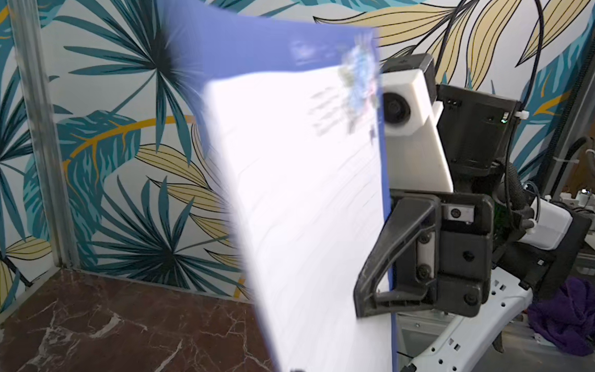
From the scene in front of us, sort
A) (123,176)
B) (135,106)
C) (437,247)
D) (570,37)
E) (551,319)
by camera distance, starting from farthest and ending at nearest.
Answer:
(551,319) > (123,176) > (135,106) > (570,37) > (437,247)

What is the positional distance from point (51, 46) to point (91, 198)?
0.31 metres

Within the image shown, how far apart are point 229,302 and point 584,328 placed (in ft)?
2.63

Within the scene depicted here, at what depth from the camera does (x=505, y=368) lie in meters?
0.73

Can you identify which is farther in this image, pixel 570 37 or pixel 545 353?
pixel 545 353

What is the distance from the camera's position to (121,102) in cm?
70.8

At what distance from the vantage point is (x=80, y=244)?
33.73 inches

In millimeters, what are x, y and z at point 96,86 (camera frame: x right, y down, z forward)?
(-410, -189, 700)

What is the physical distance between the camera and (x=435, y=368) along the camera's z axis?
0.49m

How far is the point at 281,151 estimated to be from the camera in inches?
3.94

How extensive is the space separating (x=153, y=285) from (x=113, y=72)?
44.3cm

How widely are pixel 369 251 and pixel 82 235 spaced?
2.860 feet

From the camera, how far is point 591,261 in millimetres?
1111

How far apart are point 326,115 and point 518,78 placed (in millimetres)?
652

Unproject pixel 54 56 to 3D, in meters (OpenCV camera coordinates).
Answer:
(-0.485, -0.242, 0.682)

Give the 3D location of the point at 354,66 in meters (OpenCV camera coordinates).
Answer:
(0.025, -0.050, 0.156)

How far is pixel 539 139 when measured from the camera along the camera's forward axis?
67.4 cm

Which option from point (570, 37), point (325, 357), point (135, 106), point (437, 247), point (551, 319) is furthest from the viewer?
point (551, 319)

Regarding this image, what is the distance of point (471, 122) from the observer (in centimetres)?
27.5

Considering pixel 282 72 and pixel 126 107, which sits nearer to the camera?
pixel 282 72

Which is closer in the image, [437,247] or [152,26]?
[437,247]

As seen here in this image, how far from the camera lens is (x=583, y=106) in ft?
2.02

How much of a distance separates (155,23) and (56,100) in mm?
278
